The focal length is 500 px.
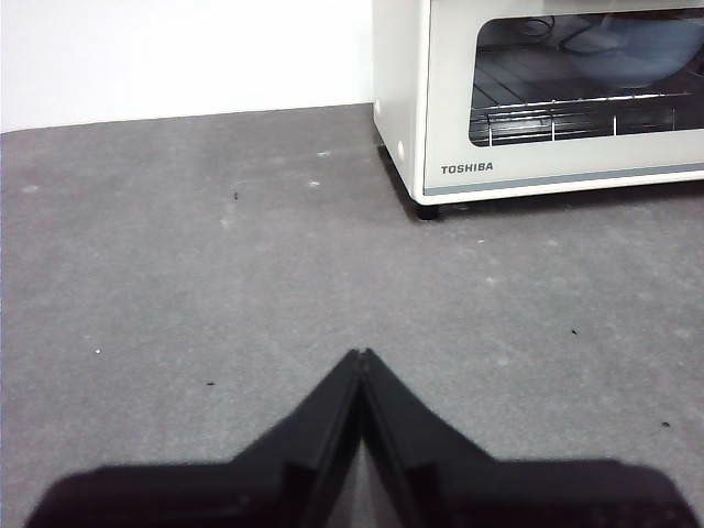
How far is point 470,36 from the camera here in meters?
0.33

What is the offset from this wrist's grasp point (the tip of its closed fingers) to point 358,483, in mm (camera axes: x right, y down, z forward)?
(-2, 69, 104)

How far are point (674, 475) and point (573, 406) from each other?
0.168 ft

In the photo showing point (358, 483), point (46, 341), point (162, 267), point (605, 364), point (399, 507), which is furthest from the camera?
point (162, 267)

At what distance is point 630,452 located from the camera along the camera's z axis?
0.773 ft

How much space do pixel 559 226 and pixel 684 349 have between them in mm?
146

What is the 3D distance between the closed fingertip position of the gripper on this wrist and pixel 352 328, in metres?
0.19

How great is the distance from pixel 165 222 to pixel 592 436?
0.36 m

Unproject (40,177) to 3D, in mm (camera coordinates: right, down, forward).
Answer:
(-334, -91, 523)

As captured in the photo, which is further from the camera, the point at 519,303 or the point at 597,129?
the point at 597,129

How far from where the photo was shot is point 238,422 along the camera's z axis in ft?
0.85

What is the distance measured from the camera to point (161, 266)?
1.245 ft

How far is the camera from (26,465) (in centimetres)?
24.2

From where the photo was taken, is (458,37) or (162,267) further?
(162,267)

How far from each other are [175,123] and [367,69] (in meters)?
0.26

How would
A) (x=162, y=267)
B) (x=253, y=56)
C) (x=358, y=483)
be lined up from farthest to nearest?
(x=253, y=56), (x=162, y=267), (x=358, y=483)

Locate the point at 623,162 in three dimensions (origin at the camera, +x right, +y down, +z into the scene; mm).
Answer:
(209, -82, 400)

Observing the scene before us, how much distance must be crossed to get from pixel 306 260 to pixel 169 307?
0.336 feet

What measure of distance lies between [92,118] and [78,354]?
0.46m

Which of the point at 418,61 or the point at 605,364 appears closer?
the point at 605,364

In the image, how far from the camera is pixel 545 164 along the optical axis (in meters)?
0.39

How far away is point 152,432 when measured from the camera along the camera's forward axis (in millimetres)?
256

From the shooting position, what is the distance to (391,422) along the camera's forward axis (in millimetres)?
90

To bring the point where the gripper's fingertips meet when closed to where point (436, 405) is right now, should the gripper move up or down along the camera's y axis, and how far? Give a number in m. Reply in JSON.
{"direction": "down", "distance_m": 0.045}

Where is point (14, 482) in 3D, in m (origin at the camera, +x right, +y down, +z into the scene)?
(-0.163, 0.103, 0.235)

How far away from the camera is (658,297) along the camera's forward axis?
330mm

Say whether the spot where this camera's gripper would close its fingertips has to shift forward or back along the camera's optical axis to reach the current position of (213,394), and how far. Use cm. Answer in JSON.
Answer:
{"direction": "forward", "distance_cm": 15.2}
